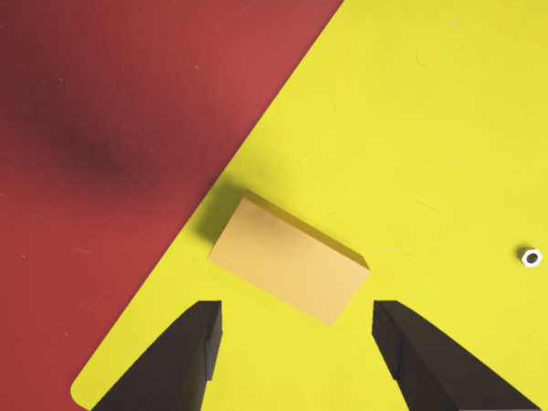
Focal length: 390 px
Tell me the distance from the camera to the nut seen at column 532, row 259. about 8.6 in
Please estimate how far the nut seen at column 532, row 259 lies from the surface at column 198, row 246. about 7.5 in
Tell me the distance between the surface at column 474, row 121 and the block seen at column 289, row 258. about 4.7 in
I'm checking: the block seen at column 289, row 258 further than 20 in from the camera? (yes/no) no
